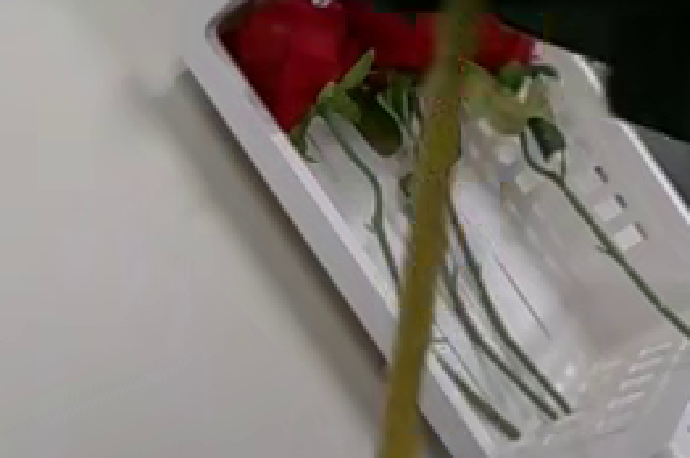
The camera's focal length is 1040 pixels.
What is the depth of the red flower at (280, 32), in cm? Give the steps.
Actual span ≈ 6.6 cm
Edge pixels: (251, 3), (331, 83)
Span in pixels = √((331 − 251)² + (83 − 3)²) = 113 px
Distance = focal length × actual span / span in pixels = 1040 × 6.6 / 113 = 60.7 cm
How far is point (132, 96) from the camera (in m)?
0.579
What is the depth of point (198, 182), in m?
0.580
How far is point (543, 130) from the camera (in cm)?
67.8
